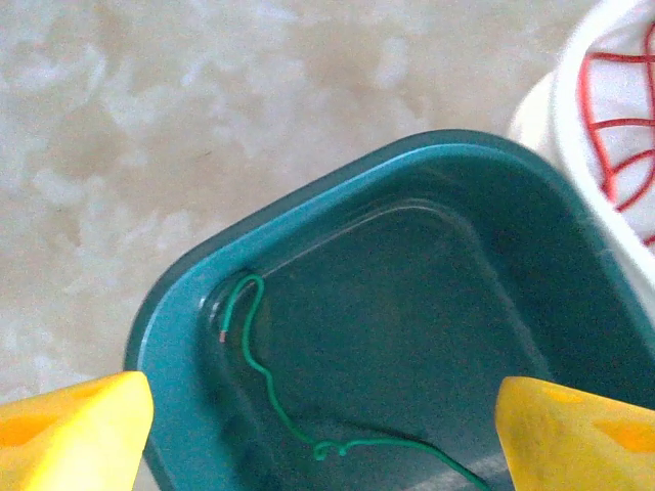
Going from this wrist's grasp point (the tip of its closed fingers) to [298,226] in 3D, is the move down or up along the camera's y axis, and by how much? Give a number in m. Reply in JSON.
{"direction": "up", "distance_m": 0.043}

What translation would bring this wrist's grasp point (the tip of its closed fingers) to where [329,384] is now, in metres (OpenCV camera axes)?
(0.003, 0.029, 0.095)

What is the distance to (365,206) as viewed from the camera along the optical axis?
0.178 m

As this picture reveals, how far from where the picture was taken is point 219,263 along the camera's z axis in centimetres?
13.8

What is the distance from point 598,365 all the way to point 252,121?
18.2cm

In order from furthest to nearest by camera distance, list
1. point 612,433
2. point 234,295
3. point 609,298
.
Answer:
point 234,295 > point 609,298 > point 612,433

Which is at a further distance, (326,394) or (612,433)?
(326,394)

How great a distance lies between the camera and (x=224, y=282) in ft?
0.582

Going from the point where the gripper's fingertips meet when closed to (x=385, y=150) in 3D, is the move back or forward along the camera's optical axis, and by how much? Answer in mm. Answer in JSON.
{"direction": "forward", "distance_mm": 35}

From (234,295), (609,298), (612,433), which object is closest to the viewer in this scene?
(612,433)

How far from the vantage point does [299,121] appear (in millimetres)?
196

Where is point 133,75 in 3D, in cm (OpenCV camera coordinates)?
(-9.1, -8.5, 19.5)

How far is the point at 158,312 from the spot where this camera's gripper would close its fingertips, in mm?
63

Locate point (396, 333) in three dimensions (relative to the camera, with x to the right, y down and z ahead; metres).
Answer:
(0.036, 0.040, 0.189)

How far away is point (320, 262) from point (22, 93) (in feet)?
0.549

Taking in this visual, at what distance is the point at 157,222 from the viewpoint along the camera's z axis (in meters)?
0.193

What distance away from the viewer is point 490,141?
0.131 metres

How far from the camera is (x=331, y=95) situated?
0.196 meters

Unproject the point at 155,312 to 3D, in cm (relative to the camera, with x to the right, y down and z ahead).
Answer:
(-5.2, 2.0, 12.6)

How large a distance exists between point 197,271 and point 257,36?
13.1cm

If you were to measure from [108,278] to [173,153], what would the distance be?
2.67 inches

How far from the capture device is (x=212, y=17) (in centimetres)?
19.6

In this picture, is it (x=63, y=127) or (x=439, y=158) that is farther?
(x=63, y=127)

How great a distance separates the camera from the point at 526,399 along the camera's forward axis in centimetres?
8.2

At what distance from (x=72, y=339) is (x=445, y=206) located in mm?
188

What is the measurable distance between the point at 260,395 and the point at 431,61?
18.1 centimetres
